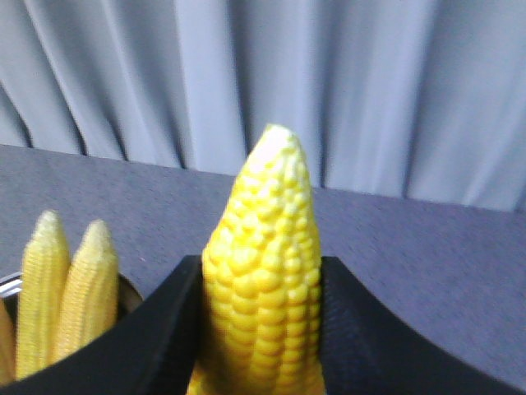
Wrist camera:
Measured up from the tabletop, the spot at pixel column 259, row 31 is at 25.4 cm.
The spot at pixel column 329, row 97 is 16.6 cm above the tabletop.
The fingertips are 36.4 cm off the tabletop.
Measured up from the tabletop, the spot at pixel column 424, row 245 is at 0.0 cm.
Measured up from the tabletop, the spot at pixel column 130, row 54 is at 22.4 cm.
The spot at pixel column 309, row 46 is 24.7 cm above the tabletop.
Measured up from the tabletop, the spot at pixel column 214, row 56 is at 22.5 cm.
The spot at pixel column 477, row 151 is 9.7 cm above the tabletop.
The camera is 46.7 cm above the tabletop.
